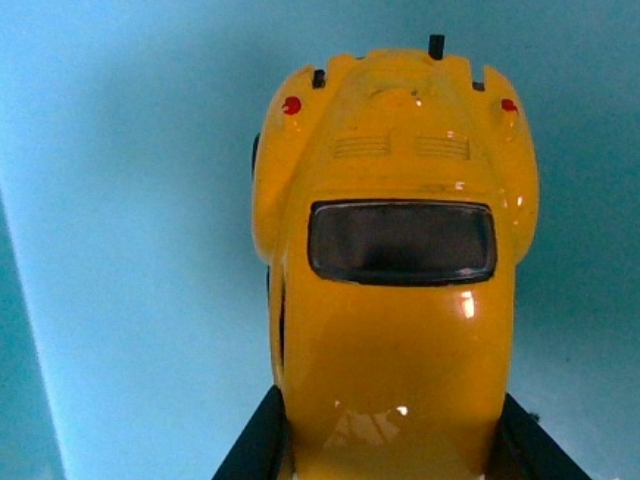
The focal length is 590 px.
How much distance separates the camera from the yellow beetle toy seen at x=396, y=277 (centimetres)? Answer in JSON.
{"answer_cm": 8.1}

Which is at a greater distance from the camera, the spot at pixel x=623, y=246 or the spot at pixel x=508, y=402? Answer in JSON.
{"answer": "spot at pixel x=623, y=246"}

Of the spot at pixel x=537, y=470 and the spot at pixel x=103, y=0, is the latter farther from the camera? Answer in JSON.
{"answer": true}

Of the spot at pixel x=630, y=61 and the spot at pixel x=422, y=202, which one is farther from the camera? Answer in JSON.
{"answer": "spot at pixel x=630, y=61"}

